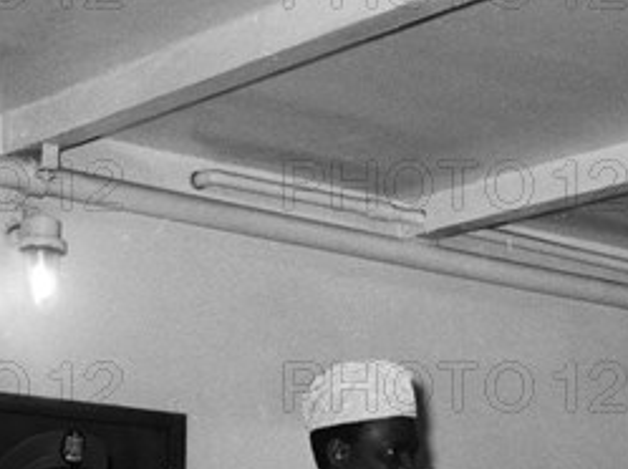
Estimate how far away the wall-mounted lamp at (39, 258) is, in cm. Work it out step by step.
Opposite edges: (23, 205), (57, 291)
Actual size ~ 30.5 cm
Size in pixels = sqrt((57 - 23)**2 + (291 - 205)**2) = 92 px
Focal length ~ 1990 px
Distance = focal length * actual size / size in pixels = 1990 * 30.5 / 92 = 659.7 cm
